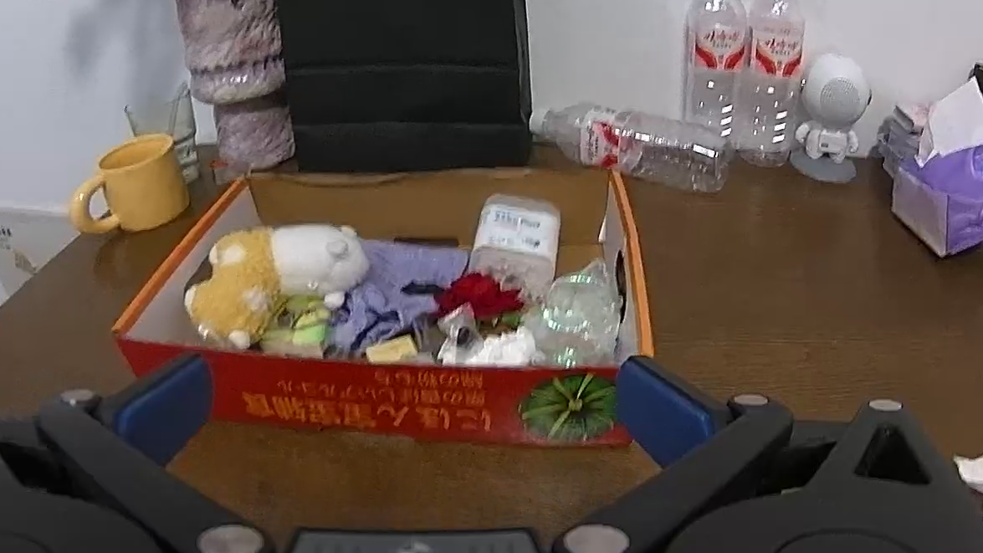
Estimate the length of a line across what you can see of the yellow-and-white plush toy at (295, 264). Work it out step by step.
Actual span ≈ 13.1 cm
Edges: (188, 313), (356, 237)
Span in pixels = √((356 − 188)² + (313 − 237)²) = 184 px
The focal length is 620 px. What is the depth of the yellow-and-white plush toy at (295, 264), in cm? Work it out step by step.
Depth = focal length × actual span ÷ span in pixels = 620 × 13.1 ÷ 184 = 44.1 cm
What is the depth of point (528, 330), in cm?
37.7
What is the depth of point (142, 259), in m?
0.593
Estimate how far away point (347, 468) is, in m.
0.348
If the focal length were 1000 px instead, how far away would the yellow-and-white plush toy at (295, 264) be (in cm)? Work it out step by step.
Depth = focal length × actual span ÷ span in pixels = 1000 × 13.1 ÷ 184 = 71.2 cm
